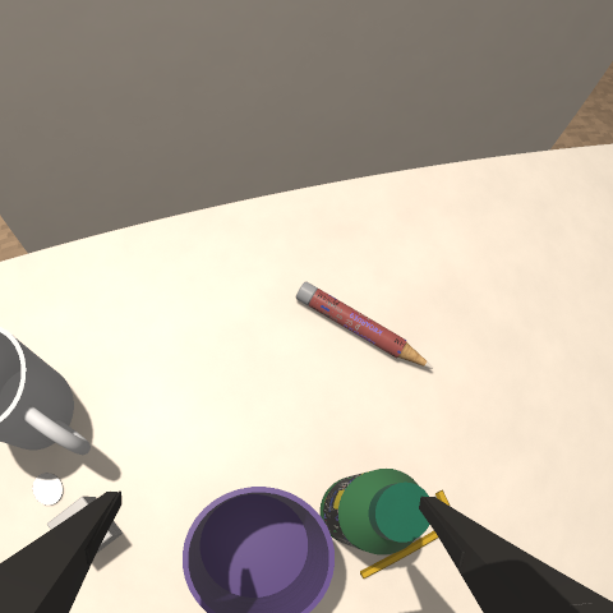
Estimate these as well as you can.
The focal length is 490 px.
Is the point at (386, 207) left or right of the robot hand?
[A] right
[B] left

A

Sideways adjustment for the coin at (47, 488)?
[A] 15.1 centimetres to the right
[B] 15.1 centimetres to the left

B

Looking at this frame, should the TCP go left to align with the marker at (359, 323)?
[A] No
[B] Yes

A

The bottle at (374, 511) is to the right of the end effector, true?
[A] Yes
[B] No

A

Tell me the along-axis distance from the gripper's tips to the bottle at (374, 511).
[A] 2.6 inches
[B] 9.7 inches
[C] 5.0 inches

A

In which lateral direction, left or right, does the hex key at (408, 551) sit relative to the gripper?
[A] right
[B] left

A

